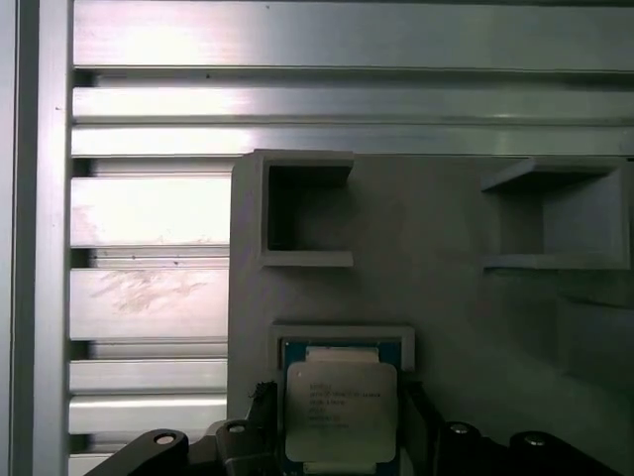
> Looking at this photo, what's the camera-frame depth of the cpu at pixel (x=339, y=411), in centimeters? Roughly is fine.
About 15 cm from the camera.
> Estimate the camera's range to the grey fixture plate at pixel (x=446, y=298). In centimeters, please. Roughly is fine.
I'd say 17 cm.
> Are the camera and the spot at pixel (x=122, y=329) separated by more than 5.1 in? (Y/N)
Y.
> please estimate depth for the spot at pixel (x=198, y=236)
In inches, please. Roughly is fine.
Around 7 in.
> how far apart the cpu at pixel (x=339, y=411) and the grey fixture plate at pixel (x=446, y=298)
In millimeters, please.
My estimate is 64 mm.
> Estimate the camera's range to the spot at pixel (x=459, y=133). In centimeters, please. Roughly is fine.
Somewhere near 18 cm.
